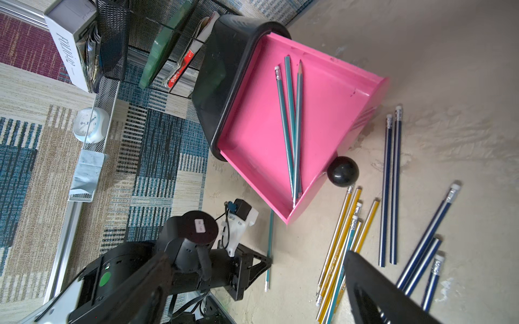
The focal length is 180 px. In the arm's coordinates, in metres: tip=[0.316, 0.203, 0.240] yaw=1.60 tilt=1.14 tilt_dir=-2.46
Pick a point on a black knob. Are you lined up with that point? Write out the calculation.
Black knob: pixel (343, 169)
Spot straight below the gripper: (403, 246)
Gap right in the picture: about -0.004 m
Gap up in the picture: about 0.071 m
Picture right, in the arm's axes = (cos(yaw), sin(yaw)) = (cos(1.60), sin(1.60)) = (-0.029, 1.000)
Picture up, in the arm's axes = (-sin(yaw), cos(yaw)) = (-1.000, -0.029)
Move = gap right * picture right + gap up * picture up = -0.004 * (-0.029, 1.000) + 0.071 * (-1.000, -0.029) = (-0.071, -0.006) m
Goal = tip + move = (0.316, 0.203) + (-0.071, -0.006) = (0.245, 0.197) m
Distance to move = sqrt((-0.071)^2 + (-0.006)^2) = 0.071 m
Lined up (within 0.02 m)? 0.071 >= 0.02, so no
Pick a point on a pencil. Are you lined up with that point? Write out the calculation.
Pencil: pixel (276, 69)
Spot straight below the gripper: (403, 246)
Gap right in the picture: about -0.061 m
Gap up in the picture: about 0.216 m
Picture right, in the arm's axes = (cos(yaw), sin(yaw)) = (cos(1.60), sin(1.60)) = (-0.029, 1.000)
Picture up, in the arm's axes = (-sin(yaw), cos(yaw)) = (-1.000, -0.029)
Move = gap right * picture right + gap up * picture up = -0.061 * (-0.029, 1.000) + 0.216 * (-1.000, -0.029) = (-0.214, -0.067) m
Goal = tip + move = (0.316, 0.203) + (-0.214, -0.067) = (0.102, 0.136) m
Distance to move = sqrt((-0.214)^2 + (-0.067)^2) = 0.224 m
Lined up (within 0.02 m)? 0.224 >= 0.02, so no
